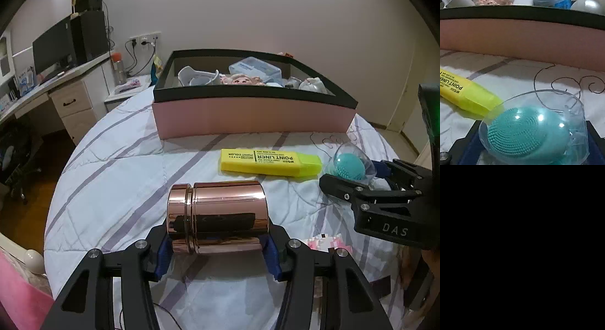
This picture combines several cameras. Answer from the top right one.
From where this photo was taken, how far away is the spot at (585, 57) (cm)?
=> Its depth is about 14.0 cm.
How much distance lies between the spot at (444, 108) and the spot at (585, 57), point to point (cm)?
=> About 13.8 cm apart.
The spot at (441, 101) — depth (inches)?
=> About 5.6 in.
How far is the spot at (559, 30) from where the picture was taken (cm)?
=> The depth is 12.9 cm.
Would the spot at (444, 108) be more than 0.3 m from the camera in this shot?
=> No.
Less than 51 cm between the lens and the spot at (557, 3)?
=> Yes.
